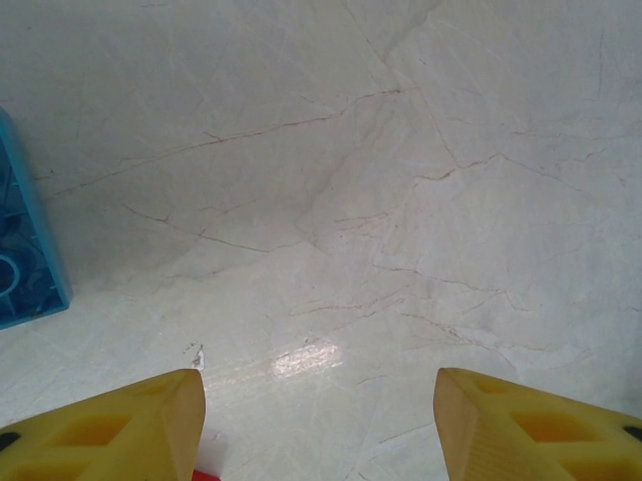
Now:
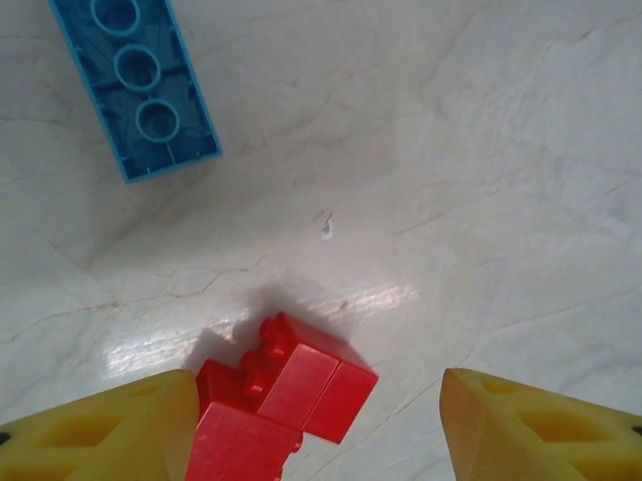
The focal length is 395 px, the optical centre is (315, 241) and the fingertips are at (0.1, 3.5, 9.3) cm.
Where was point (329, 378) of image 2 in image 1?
out of view
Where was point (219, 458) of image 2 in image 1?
out of view
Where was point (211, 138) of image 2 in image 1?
[55, 291]
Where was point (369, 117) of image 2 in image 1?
[244, 250]
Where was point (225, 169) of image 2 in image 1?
[83, 307]
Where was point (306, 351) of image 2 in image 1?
out of view
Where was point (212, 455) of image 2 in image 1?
out of view
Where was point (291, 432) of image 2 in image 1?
out of view
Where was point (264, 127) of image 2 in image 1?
[130, 263]
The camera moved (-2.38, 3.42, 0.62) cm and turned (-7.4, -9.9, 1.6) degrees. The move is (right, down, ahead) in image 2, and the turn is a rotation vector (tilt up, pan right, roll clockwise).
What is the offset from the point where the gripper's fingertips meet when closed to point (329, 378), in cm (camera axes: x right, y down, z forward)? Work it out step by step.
In image 1: out of view, so can't triangulate
Estimated depth ≈ 14.7 cm
Right of the camera = (x - centre x) * depth / focal length = (329 - 315) * 14.7 / 395 = 0.5 cm
Down from the camera = (y - centre y) * depth / focal length = (378 - 241) * 14.7 / 395 = 5.1 cm
Offset = (right, down, depth) - fingertips = (0.5, 5.1, 14.7) - (0.1, 3.5, 9.3) = (0.4, 1.6, 5.4) cm
Would the fingertips close on that exact spot? no
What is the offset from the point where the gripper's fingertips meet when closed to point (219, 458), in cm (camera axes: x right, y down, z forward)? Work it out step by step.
In image 1: out of view, so can't triangulate
Estimated depth ≈ 13.9 cm
Right of the camera = (x - centre x) * depth / focal length = (219 - 315) * 13.9 / 395 = -3.4 cm
Down from the camera = (y - centre y) * depth / focal length = (458 - 241) * 13.9 / 395 = 7.6 cm
Offset = (right, down, depth) - fingertips = (-3.4, 7.6, 13.9) - (0.1, 3.5, 9.3) = (-3.5, 4.1, 4.6) cm
Would the fingertips close on that exact spot? no
